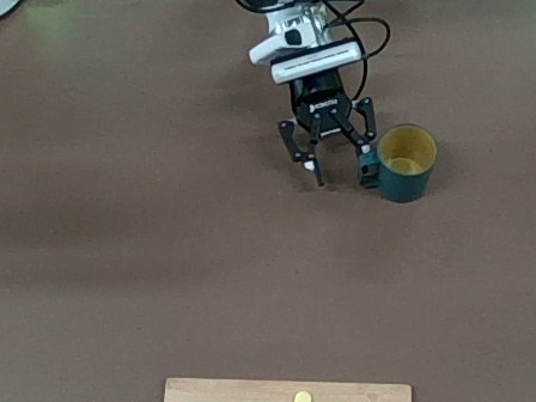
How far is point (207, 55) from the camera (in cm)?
126.1
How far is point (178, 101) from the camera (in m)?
1.236
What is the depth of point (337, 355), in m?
1.085
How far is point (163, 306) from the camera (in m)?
1.118
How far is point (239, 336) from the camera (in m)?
1.100
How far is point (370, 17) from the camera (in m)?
1.276
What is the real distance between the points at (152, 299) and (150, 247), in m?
0.081
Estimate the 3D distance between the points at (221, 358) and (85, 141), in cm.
40.4
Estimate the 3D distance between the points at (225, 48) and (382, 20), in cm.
25.8
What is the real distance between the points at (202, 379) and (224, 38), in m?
0.558
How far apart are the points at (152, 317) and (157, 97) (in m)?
0.359
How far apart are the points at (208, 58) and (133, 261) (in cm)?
35.9
